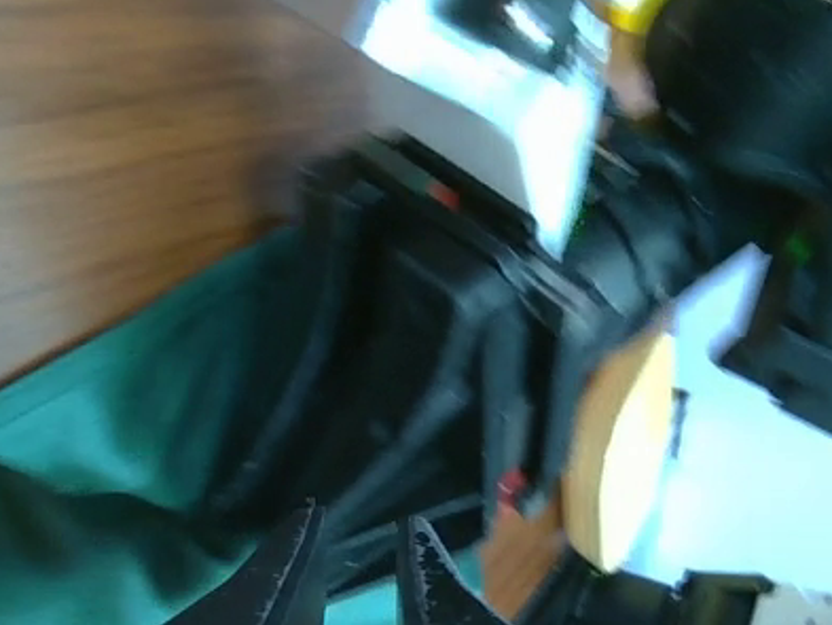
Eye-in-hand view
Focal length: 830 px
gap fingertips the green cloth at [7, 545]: 8 cm.
